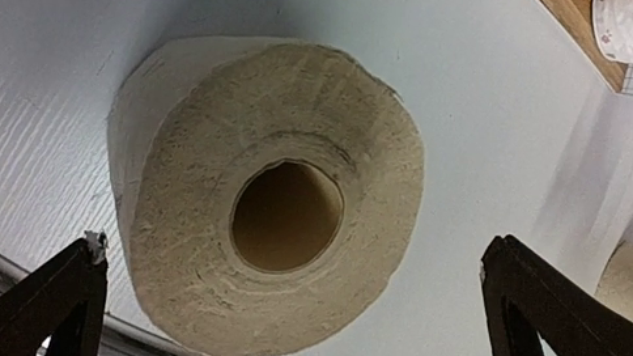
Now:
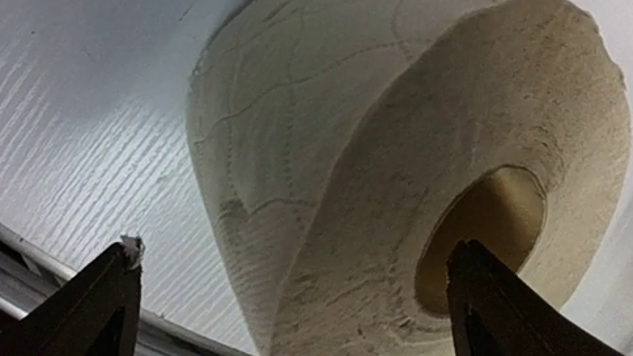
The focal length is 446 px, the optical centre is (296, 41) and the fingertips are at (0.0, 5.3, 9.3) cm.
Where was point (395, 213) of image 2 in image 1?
[200, 189]
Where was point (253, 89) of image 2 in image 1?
[130, 119]
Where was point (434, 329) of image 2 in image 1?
[262, 281]
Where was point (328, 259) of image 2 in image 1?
[159, 218]
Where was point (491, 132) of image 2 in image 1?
[265, 137]
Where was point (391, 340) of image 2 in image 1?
[227, 287]
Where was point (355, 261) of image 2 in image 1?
[179, 221]
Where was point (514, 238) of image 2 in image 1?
[329, 217]
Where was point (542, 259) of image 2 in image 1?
[352, 235]
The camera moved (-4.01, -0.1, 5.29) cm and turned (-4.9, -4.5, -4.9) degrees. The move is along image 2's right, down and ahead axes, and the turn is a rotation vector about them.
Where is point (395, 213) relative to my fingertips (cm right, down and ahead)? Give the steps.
In image 1: (200, 189)
Lens distortion: too large to triangulate
Depth by eye ≈ 7.7 cm
Right of the camera ≈ 1.8 cm
Down from the camera ≈ 3.2 cm
Offset = (right, down, depth) − fingertips = (1.8, 3.2, 7.7) − (0.0, 5.3, 9.3) = (1.8, -2.1, -1.6) cm
Would the fingertips close on that exact spot? no
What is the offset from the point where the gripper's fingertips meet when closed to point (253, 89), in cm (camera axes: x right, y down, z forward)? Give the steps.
In image 1: (130, 119)
Lens distortion: too large to triangulate
Depth by eye ≈ 11.3 cm
Right of the camera = (x − centre x) × depth / focal length = (253 − 296) × 11.3 / 446 = -1.1 cm
Down from the camera = (y − centre y) × depth / focal length = (89 − 41) × 11.3 / 446 = 1.2 cm
Offset = (right, down, depth) − fingertips = (-1.1, 1.2, 11.3) − (0.0, 5.3, 9.3) = (-1.1, -4.1, 2.0) cm
Would the fingertips close on that exact spot? no
